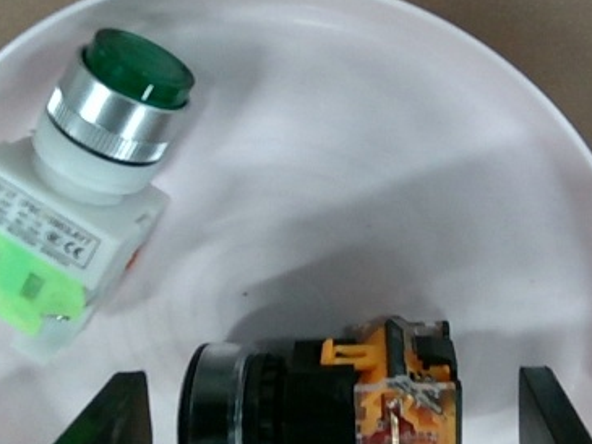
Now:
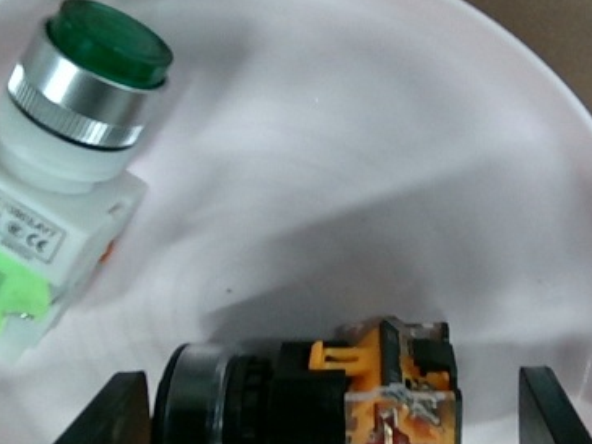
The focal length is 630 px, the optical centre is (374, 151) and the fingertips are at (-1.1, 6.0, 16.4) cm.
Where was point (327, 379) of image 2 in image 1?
[338, 373]
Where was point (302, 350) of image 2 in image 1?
[314, 348]
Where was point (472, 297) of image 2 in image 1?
[469, 293]
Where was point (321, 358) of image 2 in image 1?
[332, 355]
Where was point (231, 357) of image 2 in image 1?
[248, 355]
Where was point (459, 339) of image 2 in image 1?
[459, 334]
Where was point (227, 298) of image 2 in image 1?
[244, 301]
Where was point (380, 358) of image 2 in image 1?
[386, 353]
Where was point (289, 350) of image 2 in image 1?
[302, 348]
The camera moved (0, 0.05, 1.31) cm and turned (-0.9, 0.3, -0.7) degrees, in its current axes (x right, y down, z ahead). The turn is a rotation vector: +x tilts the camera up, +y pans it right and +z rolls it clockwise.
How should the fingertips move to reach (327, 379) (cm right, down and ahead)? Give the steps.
Same point in image 1: (338, 373)
Lens distortion: small
With the camera's turn undone = (338, 373) rotated by (0.9, -0.3, 0.7) degrees = (332, 362)
Parallax in y = 362 - 379 = -17 px
Pixels from centre = 362 - 151 = 211 px
Depth = (focal length × move down - pixels from centre × move ahead) / parallax = (630 × 0.05 - 211 × 1.31) / (-17) = (31.5 - 276.41) / (-17) = -244.91 / (-17) = 14.4 cm
Right of the camera = (x - centre x) × depth / focal length = (327 - 374) × 14.4 / 630 = -1.1 cm
Down from the camera = (y - centre y) × depth / focal length = (379 - 151) × 14.4 / 630 = 5.2 cm
From the fingertips = (right, down, depth) - fingertips = (-1.1, 5.2, 14.4) - (-1.1, 6.0, 16.4) = (0.0, -0.8, -2.0) cm
Between the fingers? yes
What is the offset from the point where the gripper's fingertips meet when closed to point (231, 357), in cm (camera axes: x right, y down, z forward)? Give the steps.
Same point in image 1: (248, 355)
Lens distortion: small
With the camera's turn undone = (248, 355) rotated by (0.9, -0.3, 0.7) degrees = (243, 343)
Parallax in y = 343 - 357 = -14 px
Pixels from centre = 343 - 151 = 192 px
Depth = (focal length × move down - pixels from centre × move ahead) / parallax = (630 × 0.05 - 192 × 1.31) / (-14) = (31.5 - 251.52) / (-14) = -220.02 / (-14) = 15.7 cm
Right of the camera = (x - centre x) × depth / focal length = (231 - 374) × 15.7 / 630 = -3.6 cm
Down from the camera = (y - centre y) × depth / focal length = (357 - 151) × 15.7 / 630 = 5.1 cm
From the fingertips = (right, down, depth) - fingertips = (-3.6, 5.1, 15.7) - (-1.1, 6.0, 16.4) = (-2.5, -0.9, -0.7) cm
Between the fingers? maybe
